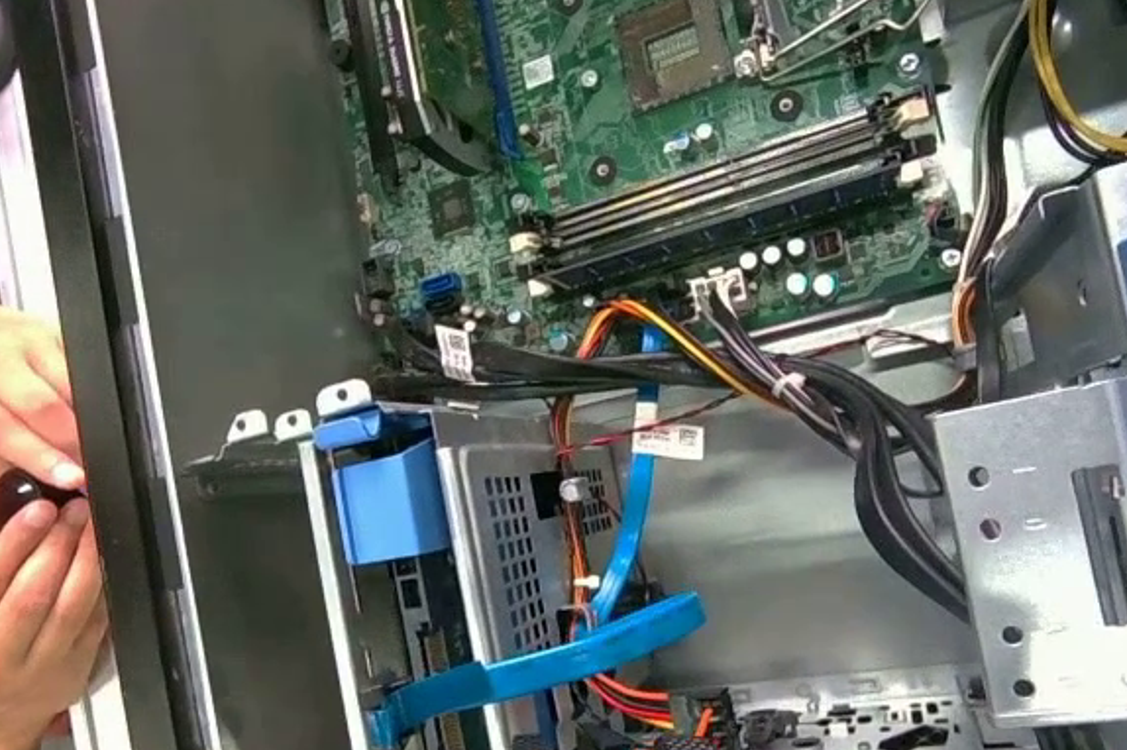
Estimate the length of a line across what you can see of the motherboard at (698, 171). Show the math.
Actual size ≈ 25.2 cm
Opposite edges: (356, 171), (937, 171)
Size in pixels = 937 - 356 = 581 px
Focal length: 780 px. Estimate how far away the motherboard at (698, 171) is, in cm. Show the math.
Distance = focal length · actual size / size in pixels = 780 · 25.2 / 581 = 33.8 cm
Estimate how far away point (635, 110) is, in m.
0.32
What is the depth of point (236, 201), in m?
0.29
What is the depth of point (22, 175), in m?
0.49
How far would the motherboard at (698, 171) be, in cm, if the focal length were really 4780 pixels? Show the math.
Distance = focal length · actual size / size in pixels = 4780 · 25.2 / 581 = 207.3 cm
